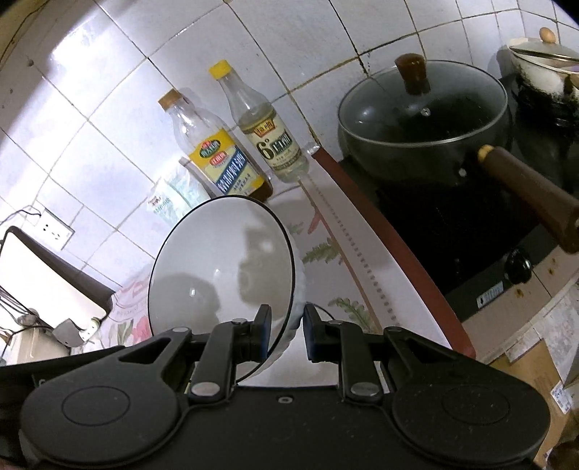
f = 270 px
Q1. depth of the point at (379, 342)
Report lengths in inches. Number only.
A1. 3.5

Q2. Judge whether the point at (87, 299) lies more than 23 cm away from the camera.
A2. Yes.

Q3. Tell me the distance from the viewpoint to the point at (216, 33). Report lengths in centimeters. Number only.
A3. 31.0

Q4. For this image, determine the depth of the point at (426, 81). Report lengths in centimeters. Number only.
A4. 26.2

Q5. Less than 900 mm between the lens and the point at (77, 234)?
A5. Yes.

